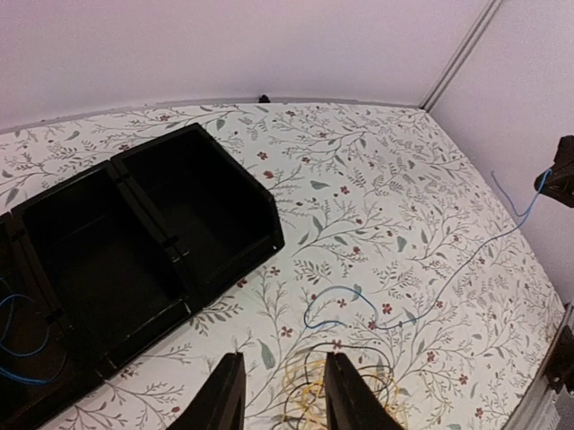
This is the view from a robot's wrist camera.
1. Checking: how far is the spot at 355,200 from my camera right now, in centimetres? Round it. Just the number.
48
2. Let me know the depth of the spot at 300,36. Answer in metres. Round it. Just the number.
0.51
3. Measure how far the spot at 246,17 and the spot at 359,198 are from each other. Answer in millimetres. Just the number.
356
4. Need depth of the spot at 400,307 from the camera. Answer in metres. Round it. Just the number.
0.39
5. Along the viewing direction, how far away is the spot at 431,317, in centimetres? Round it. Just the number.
39
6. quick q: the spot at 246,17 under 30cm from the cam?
No.
